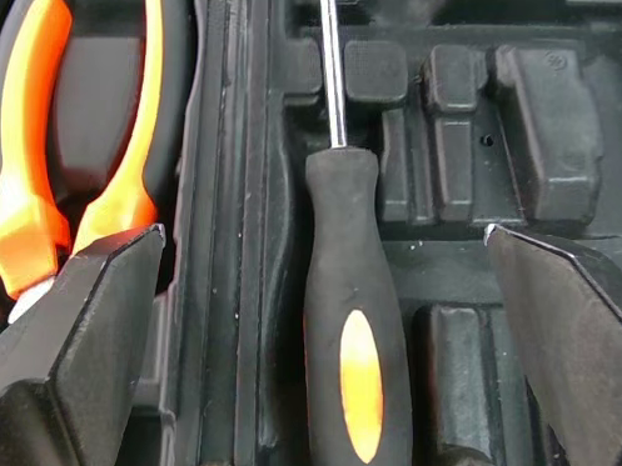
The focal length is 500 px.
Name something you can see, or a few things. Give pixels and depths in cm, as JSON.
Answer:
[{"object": "orange-and-black screwdriver", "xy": [356, 340], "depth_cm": 10.8}]

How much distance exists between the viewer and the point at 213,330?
0.106m

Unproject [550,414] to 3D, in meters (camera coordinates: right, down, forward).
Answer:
(0.039, 0.030, 0.084)

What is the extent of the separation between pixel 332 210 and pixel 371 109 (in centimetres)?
3.1

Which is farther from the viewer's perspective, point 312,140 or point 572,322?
point 312,140

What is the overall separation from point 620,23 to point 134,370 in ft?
0.551

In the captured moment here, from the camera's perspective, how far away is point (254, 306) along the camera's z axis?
0.109 meters

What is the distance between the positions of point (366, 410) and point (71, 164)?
0.094 m

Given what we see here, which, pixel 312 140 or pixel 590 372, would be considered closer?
pixel 590 372

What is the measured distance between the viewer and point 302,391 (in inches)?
4.44

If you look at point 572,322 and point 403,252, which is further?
point 403,252

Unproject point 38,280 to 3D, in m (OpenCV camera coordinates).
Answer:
(-0.062, 0.011, 0.110)

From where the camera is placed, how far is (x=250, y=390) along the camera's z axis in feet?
0.342

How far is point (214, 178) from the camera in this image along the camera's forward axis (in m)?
0.115

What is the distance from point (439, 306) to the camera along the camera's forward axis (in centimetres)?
12.2

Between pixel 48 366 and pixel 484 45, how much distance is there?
0.145m

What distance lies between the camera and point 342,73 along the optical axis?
13.2cm

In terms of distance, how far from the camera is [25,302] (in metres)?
0.109
